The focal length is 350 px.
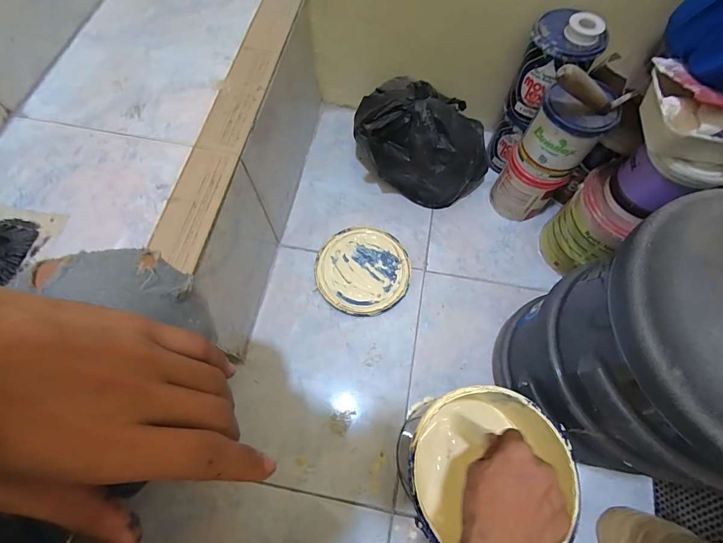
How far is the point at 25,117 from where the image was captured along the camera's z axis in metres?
0.471

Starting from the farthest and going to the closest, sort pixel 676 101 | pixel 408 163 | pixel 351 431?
pixel 408 163 → pixel 351 431 → pixel 676 101

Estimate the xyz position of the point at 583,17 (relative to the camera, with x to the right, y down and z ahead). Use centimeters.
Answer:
(32.9, -37.7, 52.7)

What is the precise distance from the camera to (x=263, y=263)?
641 mm

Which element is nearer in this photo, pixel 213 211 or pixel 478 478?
pixel 478 478

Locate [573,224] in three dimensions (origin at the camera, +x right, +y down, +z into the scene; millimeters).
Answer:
(358, -80, 599)

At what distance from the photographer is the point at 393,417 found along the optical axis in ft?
1.907

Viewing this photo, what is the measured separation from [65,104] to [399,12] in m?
0.569

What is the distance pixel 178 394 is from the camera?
0.181 metres

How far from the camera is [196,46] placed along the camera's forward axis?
52.9 centimetres

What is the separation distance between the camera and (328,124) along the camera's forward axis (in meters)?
0.831

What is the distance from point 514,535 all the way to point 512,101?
64.9cm

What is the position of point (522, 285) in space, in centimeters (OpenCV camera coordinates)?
(30.6, 2.7, 67.4)

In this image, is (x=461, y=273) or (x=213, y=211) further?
(x=461, y=273)

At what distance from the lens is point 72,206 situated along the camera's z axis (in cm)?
41.9

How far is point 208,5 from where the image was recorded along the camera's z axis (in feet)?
1.880

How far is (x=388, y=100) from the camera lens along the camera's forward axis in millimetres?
613

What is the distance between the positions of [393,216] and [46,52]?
1.936 ft

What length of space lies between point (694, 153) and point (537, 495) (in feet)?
1.415

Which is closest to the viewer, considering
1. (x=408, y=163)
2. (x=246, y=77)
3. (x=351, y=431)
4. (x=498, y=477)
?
(x=498, y=477)

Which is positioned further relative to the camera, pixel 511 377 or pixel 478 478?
pixel 511 377

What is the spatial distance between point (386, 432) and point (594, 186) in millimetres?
515

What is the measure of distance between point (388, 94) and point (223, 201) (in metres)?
0.366
